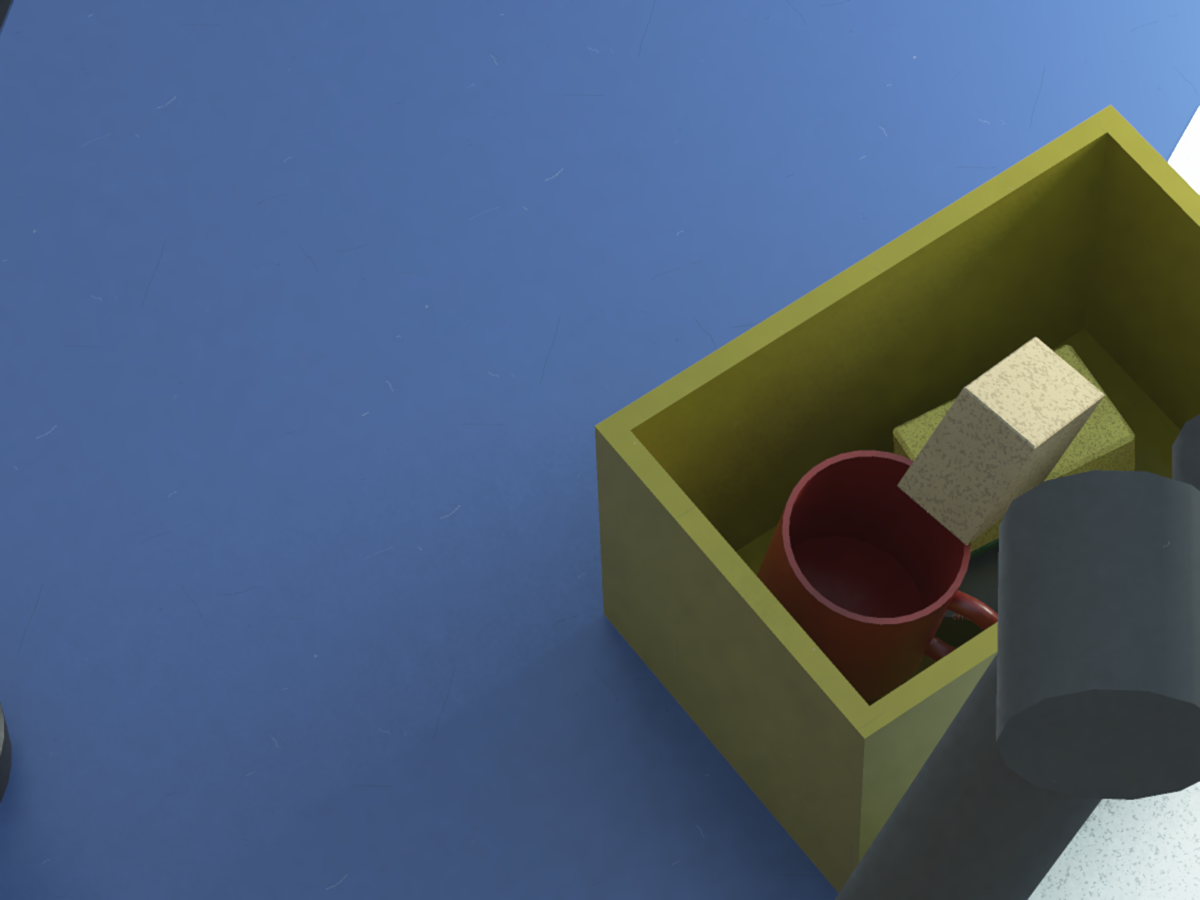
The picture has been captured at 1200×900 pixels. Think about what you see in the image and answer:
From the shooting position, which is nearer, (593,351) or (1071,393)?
(1071,393)

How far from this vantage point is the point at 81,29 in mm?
2425

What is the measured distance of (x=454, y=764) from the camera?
2.187 m

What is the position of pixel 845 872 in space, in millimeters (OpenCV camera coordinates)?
(113, 194, 2120)

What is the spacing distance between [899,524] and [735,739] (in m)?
0.127

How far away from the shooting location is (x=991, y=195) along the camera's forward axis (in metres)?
2.146

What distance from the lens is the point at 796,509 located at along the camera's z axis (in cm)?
213.6

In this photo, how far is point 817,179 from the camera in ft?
7.750

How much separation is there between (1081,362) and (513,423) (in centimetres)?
28.6

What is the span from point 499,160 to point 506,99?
0.039m

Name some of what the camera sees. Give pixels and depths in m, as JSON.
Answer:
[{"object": "mug", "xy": [868, 570], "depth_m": 2.190}]

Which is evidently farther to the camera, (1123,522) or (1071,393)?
(1071,393)

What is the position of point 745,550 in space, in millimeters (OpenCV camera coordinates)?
(71, 49, 2242)

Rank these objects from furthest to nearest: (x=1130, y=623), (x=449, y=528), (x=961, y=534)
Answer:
(x=449, y=528) > (x=961, y=534) > (x=1130, y=623)

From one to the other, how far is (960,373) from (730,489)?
0.469 feet

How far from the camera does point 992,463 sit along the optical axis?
2.066 m

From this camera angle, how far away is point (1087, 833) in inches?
85.00

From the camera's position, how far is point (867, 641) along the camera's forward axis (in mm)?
2099
